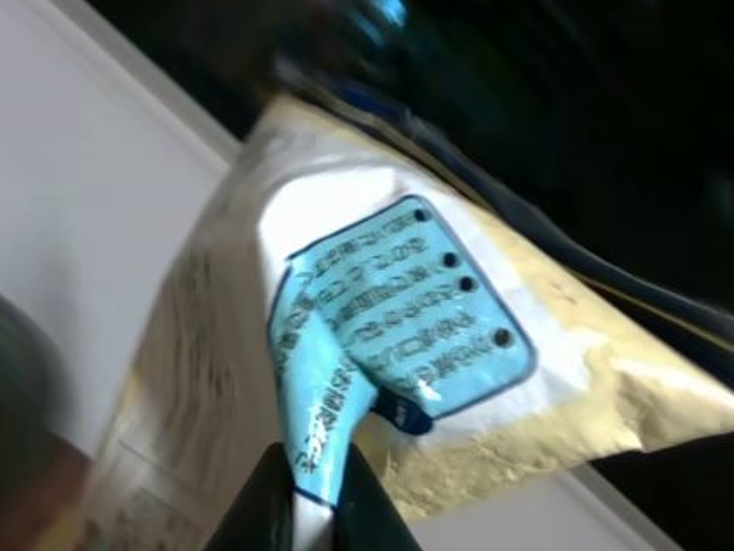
Operator: How much distance separates the camera from point [396, 353]?
A) 4.0 centimetres
B) 8.7 centimetres
Robot: B
Operator: Checking: how far is point [124, 199] from my camera right now?
A) 22.4 centimetres
B) 11.2 centimetres
C) 44.9 centimetres
D) 5.6 centimetres
Robot: C
Operator: For this image, determine the depth of point [278, 466].
A) 25.8 centimetres
B) 4.7 centimetres
C) 8.3 centimetres
D) 14.7 centimetres
Robot: C
Operator: Looking at this photo, what's the depth of point [25, 25]?
A) 65.3 centimetres
B) 42.5 centimetres
Robot: B
Operator: Give me the range from the camera to point [302, 218].
A) 23.4 centimetres
B) 9.3 centimetres
C) 37.2 centimetres
D) 14.8 centimetres
Robot: B
Operator: Range to point [269, 494]?
A) 13.8 centimetres
B) 7.5 centimetres
Robot: B
Operator: How far is point [269, 494] located from point [396, 353]?
A) 5.6 centimetres
B) 11.5 centimetres
C) 2.7 centimetres
Robot: C
